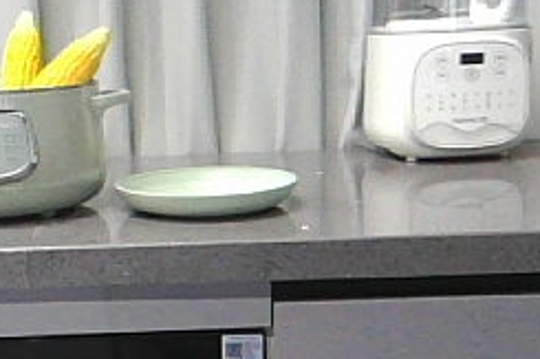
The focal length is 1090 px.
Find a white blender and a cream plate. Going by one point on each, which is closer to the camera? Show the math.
White blender: pixel (446, 38), depth ≈ 138.4 cm
Cream plate: pixel (232, 197), depth ≈ 109.1 cm
Depths: 109.1 < 138.4
Answer: cream plate
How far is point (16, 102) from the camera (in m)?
1.086
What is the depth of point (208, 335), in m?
1.049
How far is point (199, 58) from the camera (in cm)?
157.2
